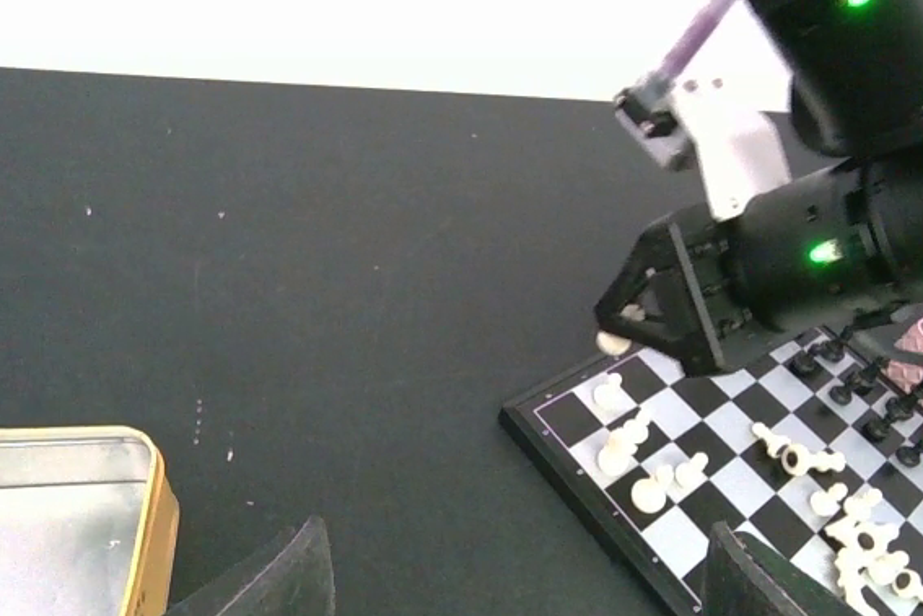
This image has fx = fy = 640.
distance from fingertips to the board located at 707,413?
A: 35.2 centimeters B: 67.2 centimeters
A

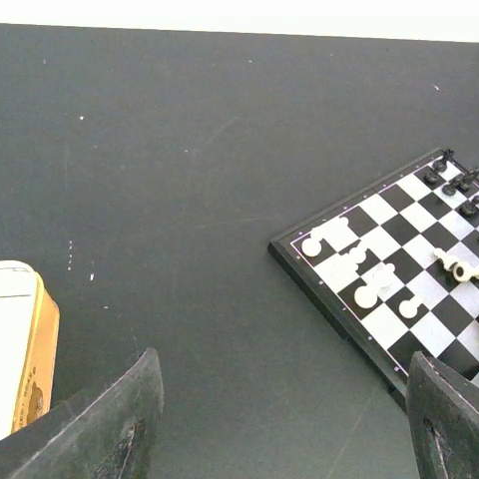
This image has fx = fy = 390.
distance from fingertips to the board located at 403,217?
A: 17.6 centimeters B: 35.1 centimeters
B

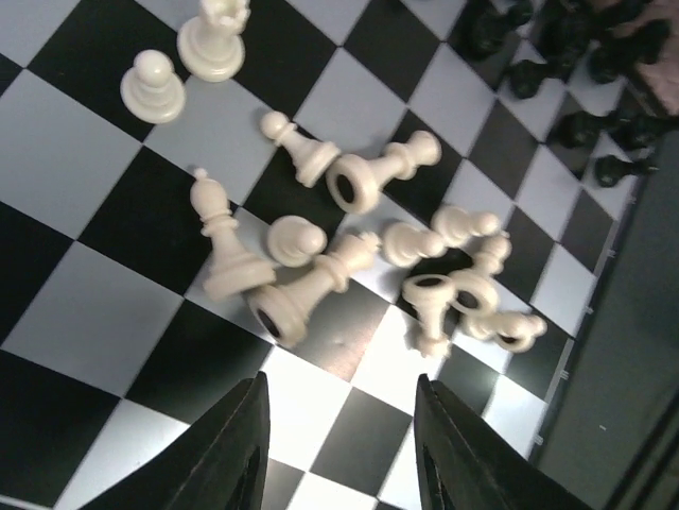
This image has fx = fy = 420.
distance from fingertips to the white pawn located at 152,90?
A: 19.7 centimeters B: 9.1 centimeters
B

